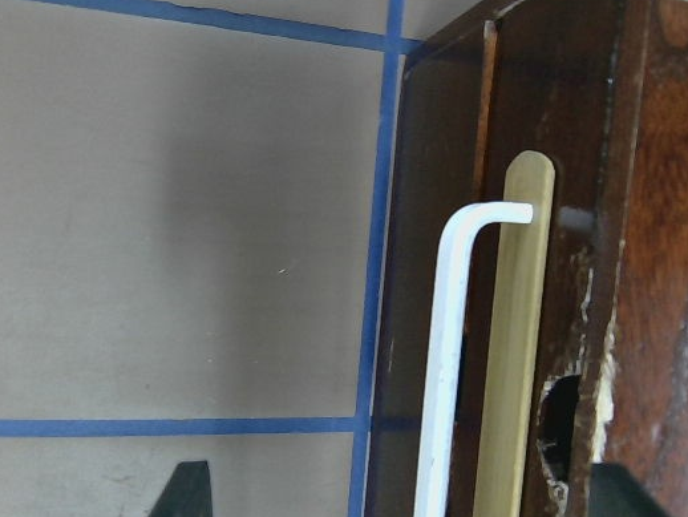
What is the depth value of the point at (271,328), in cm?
Maybe 38.1 cm.

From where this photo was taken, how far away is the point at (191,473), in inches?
Looks like 5.1 in.

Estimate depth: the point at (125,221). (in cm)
35.8 cm or so.

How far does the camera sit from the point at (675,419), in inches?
It's about 7.9 in away.

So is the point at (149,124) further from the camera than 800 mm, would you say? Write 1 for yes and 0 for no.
0

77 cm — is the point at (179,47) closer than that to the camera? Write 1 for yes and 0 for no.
1

